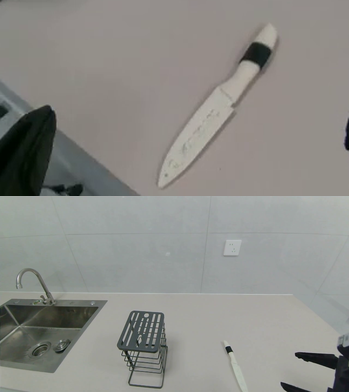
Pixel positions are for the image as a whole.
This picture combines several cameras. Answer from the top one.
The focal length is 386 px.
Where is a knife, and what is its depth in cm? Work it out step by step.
Pixel: (217, 116)
Edges: (158, 183), (277, 33)
Size in the image = sqrt((277 - 158)^2 + (183 - 33)^2) = 191 px
Real size ≈ 17.7 cm
Depth = focal length * real size / size in the image = 386 * 17.7 / 191 = 35.8 cm
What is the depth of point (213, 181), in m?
0.319
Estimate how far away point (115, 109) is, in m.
0.340
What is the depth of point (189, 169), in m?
0.323
